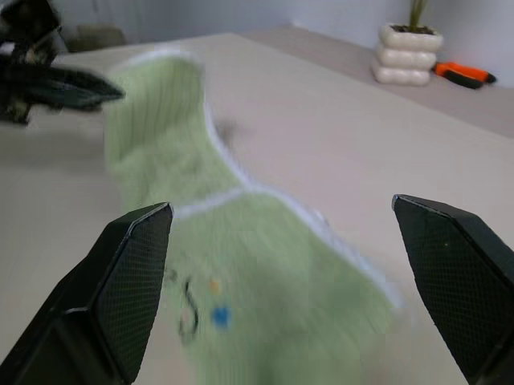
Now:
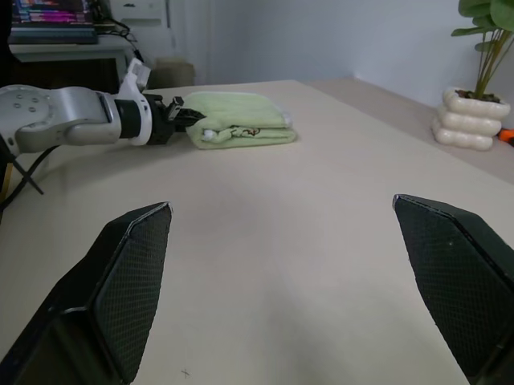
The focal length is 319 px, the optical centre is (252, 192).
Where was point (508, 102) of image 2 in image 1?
[441, 33]
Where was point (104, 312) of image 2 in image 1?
on the gripper
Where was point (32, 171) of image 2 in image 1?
out of view
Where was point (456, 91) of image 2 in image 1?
[391, 27]
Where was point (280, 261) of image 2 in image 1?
[225, 219]
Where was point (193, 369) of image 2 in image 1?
hidden
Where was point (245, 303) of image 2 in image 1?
[189, 268]
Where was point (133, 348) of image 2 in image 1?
on the gripper
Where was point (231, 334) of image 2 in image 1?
[176, 302]
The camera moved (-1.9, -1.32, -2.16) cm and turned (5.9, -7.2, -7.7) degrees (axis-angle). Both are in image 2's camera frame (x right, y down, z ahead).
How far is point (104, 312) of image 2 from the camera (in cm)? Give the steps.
Match in image 1: it moves with the camera, so can't triangulate
Depth ~ 5.8 cm
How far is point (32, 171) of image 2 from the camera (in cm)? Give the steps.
Match in image 1: out of view, so can't triangulate
Depth ~ 37.2 cm
